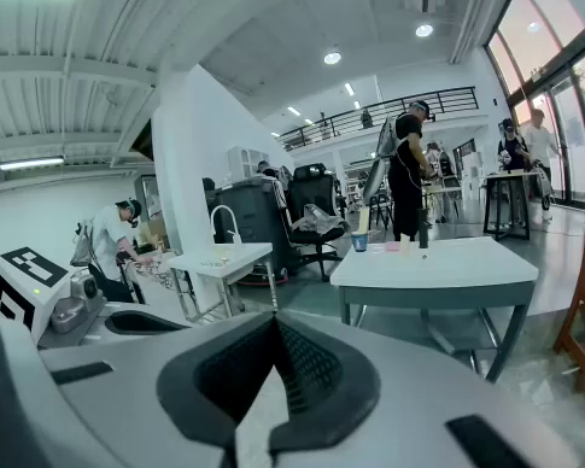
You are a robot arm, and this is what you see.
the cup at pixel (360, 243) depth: 0.85 m.
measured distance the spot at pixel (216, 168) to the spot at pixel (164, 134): 1.38 m.
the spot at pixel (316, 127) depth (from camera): 6.06 m.
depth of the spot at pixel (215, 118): 2.74 m.
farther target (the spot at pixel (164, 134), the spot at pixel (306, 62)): The spot at pixel (306, 62).
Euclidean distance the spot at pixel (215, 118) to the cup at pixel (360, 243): 3.30 m.
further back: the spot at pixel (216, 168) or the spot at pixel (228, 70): The spot at pixel (228, 70).
